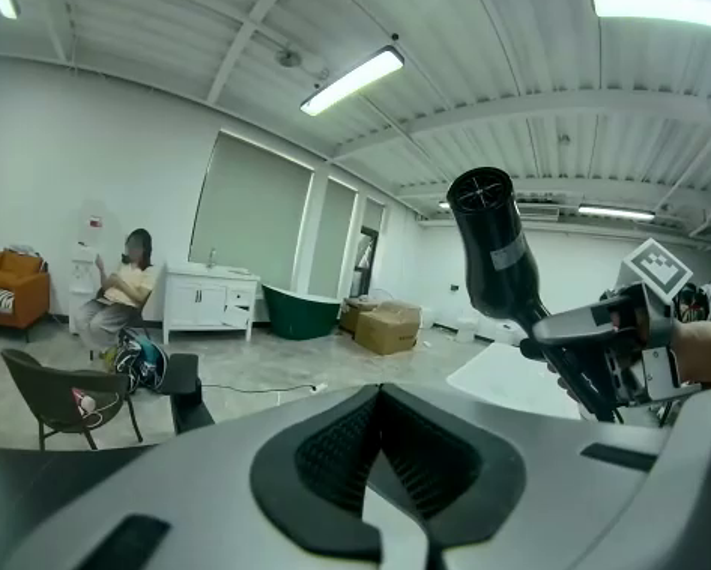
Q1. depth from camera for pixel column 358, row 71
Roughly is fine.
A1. 130 centimeters

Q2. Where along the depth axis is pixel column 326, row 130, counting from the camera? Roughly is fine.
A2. 275 centimeters

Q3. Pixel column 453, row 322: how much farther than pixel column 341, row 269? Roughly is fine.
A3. 64 centimeters

